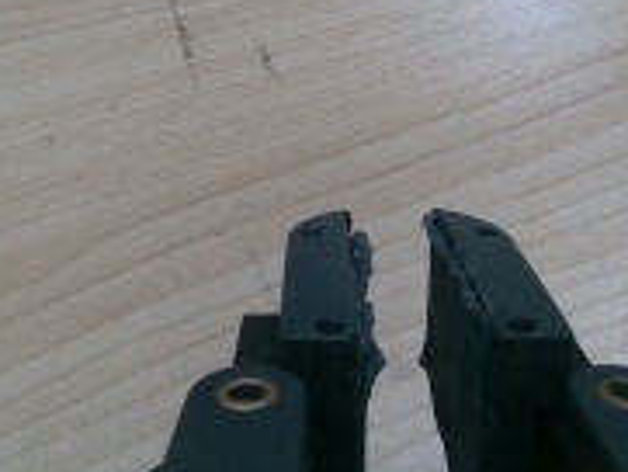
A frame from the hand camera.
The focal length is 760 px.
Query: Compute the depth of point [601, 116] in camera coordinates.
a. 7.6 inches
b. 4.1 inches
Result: a.
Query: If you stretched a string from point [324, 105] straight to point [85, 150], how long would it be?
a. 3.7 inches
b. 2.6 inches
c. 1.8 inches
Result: b.
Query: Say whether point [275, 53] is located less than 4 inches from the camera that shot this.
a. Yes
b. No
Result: b.
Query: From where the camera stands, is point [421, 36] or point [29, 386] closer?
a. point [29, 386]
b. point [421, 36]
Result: a.
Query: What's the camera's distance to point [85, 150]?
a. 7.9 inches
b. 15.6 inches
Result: a.
